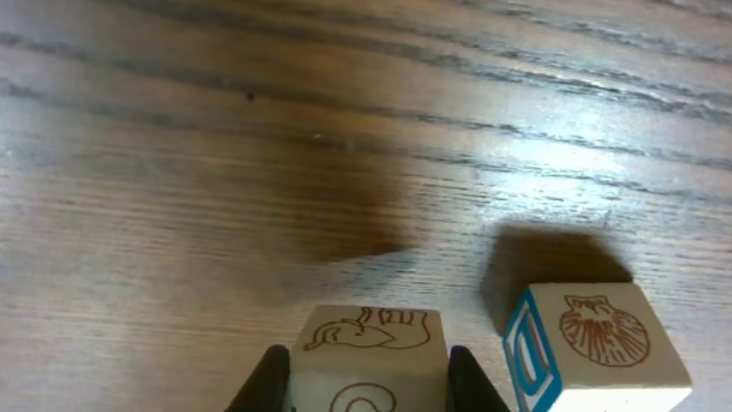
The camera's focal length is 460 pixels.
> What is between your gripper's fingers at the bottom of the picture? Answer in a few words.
A pale cube with brown line drawings
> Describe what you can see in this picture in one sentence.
Two pale cubes with printed drawings are seen over a brown wood-grain surface, one of them between the dark fingers of the gripper and the other to its right.
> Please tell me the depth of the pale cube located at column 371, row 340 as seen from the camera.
9.2 cm
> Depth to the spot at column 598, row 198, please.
10.5 cm
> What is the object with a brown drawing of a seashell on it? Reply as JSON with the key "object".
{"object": "cube"}
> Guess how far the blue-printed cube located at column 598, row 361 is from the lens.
10.5 cm
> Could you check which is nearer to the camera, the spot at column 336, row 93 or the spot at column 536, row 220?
the spot at column 336, row 93
